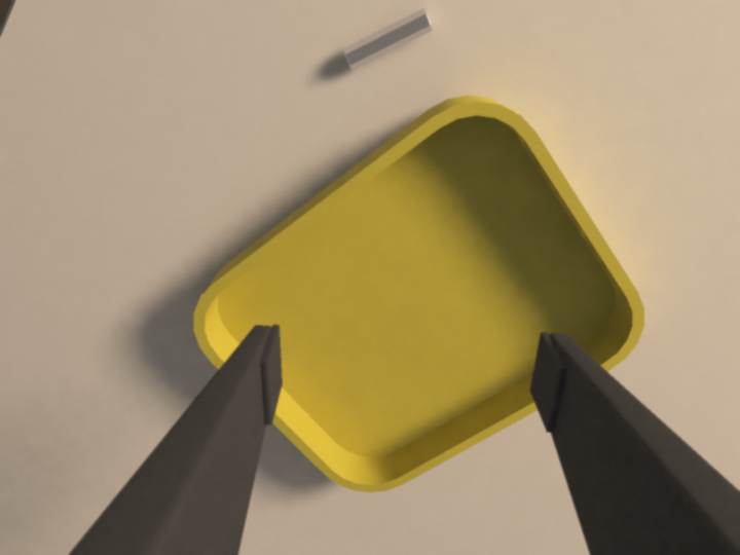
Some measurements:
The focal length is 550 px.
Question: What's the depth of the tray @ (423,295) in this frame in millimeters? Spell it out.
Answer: two hundred forty-five millimetres

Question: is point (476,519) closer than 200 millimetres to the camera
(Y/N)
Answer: N

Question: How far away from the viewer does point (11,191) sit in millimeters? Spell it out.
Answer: two hundred thirty-five millimetres

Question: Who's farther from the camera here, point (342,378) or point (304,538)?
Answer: point (304,538)

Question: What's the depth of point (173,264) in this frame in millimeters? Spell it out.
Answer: two hundred forty-six millimetres

